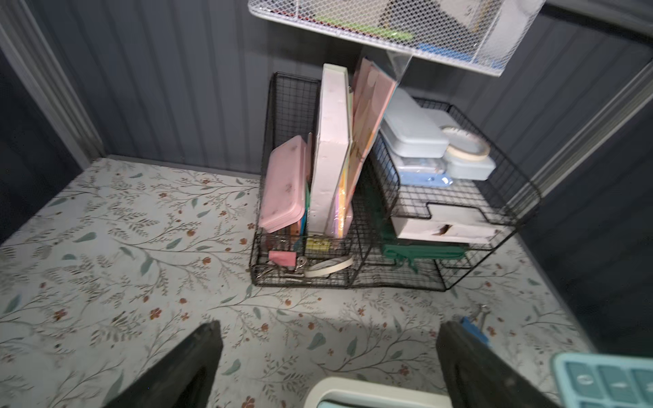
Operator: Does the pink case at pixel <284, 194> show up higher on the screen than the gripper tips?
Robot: yes
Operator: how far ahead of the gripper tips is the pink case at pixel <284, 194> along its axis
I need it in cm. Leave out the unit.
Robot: 30.4
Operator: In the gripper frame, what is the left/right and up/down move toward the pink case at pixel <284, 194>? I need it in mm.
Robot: 73 left, then 81 down
